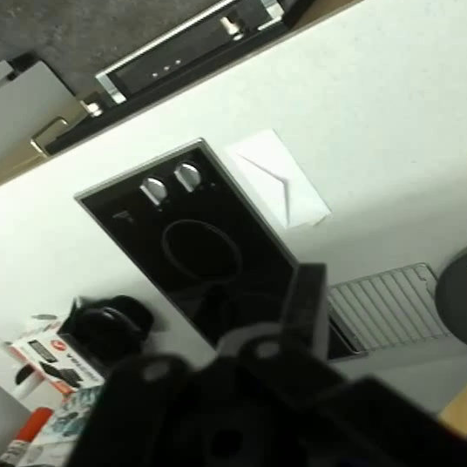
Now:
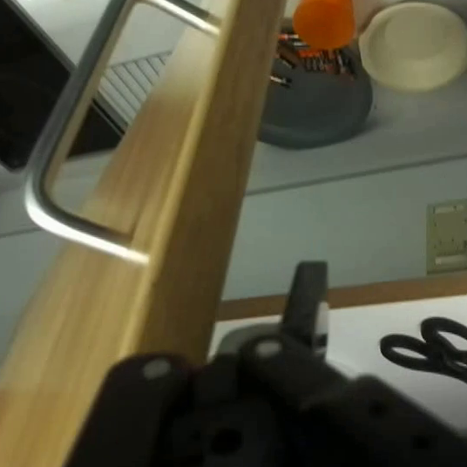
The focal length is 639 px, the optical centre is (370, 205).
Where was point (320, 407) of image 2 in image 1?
on the gripper
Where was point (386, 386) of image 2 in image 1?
on the gripper
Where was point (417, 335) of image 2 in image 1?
out of view
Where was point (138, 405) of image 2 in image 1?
on the gripper
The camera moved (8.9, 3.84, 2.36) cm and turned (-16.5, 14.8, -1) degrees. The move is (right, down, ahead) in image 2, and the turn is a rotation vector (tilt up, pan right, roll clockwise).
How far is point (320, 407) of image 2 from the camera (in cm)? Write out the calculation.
In image 1: it moves with the camera, so can't triangulate
Estimated depth ≈ 9.3 cm
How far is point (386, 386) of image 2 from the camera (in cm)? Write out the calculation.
In image 1: it moves with the camera, so can't triangulate
Estimated depth ≈ 9.7 cm
